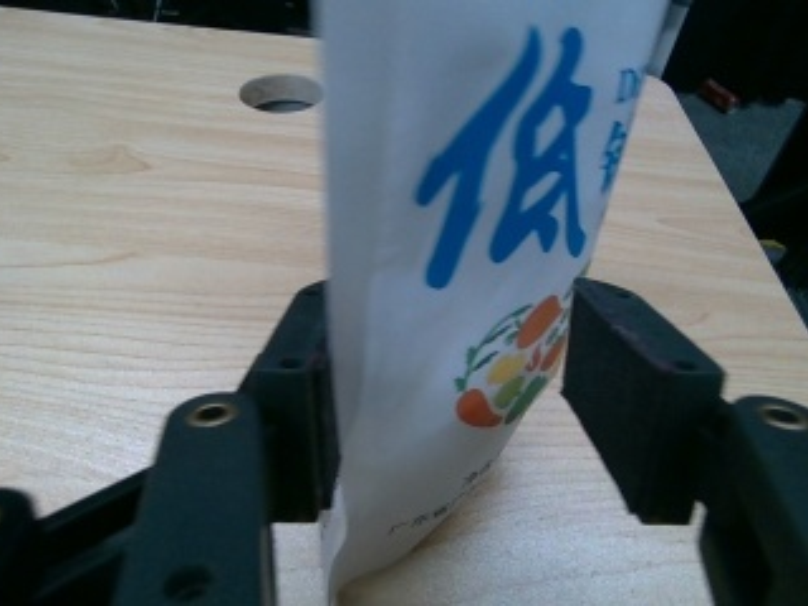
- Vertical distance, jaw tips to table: 7.1 centimetres
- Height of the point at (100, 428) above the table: 0.0 centimetres
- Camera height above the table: 15.6 centimetres
